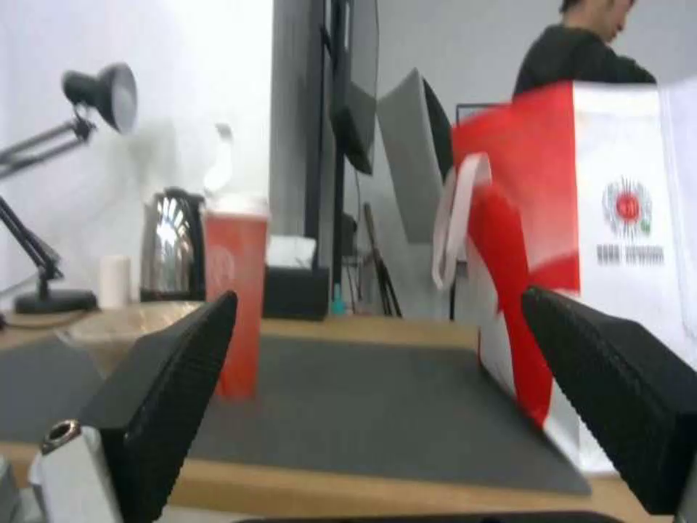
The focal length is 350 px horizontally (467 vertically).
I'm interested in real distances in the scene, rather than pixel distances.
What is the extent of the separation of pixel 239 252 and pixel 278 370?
0.576 ft

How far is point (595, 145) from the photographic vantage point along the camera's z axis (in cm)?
34.7

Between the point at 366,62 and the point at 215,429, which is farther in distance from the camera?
the point at 366,62

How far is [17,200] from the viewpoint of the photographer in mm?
1073

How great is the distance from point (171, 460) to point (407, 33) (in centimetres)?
335.7

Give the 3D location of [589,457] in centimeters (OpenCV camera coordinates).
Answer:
(22.4, 13.6, 32.7)

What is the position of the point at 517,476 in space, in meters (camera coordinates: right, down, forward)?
(0.152, 0.145, 0.318)

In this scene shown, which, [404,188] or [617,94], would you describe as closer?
[617,94]

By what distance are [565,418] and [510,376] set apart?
0.077 meters

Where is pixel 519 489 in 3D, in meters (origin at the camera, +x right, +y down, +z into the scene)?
(0.146, 0.146, 0.301)

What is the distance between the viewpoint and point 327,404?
1.404 feet

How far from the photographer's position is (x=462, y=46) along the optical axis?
9.695ft

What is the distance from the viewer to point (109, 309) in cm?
83.6

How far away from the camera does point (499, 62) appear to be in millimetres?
2915

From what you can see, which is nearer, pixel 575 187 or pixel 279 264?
pixel 575 187

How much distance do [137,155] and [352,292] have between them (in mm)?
1308

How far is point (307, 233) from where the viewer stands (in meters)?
1.098

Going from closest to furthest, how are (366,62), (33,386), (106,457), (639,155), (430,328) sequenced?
1. (106,457)
2. (639,155)
3. (33,386)
4. (430,328)
5. (366,62)

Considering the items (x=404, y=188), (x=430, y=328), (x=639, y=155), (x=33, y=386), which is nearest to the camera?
(x=639, y=155)

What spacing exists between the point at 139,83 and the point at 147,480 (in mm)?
1173

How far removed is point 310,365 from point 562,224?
38.0 cm

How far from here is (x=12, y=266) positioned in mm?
1082

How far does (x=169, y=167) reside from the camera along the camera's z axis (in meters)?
1.011
